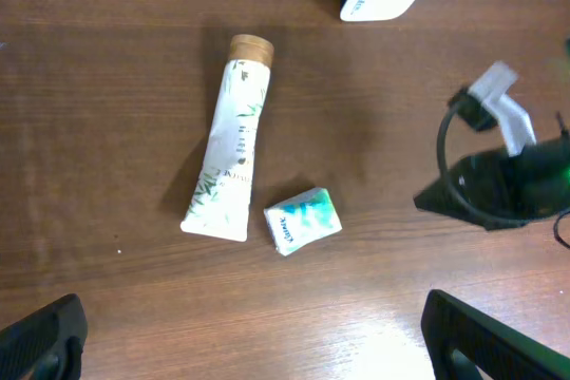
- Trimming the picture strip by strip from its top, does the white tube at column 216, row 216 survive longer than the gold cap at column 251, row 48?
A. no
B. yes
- B
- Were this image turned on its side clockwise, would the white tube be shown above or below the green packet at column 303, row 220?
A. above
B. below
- A
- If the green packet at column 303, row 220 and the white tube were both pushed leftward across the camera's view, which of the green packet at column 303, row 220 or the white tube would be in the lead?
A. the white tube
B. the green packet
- A
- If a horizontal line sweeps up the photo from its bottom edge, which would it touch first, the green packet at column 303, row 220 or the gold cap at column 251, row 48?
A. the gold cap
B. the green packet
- B
